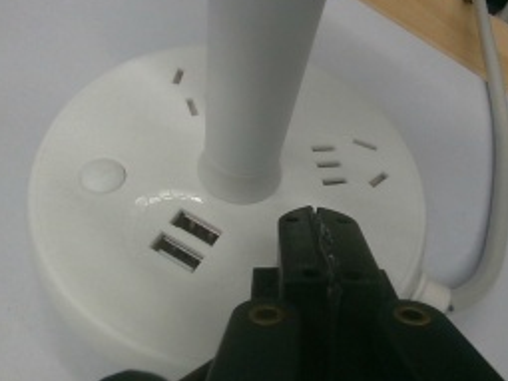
Question: open gripper how much for the small round button located at 100,176?
Answer: 1.2 centimeters.

Question: Which of these is closer to the viewer: the white upright stem located at 254,96 or the small round button located at 100,176?
Answer: The white upright stem.

Question: Checking: how far is the white upright stem located at 254,96 from the small round button located at 100,176?
Answer: 5.3 centimeters.

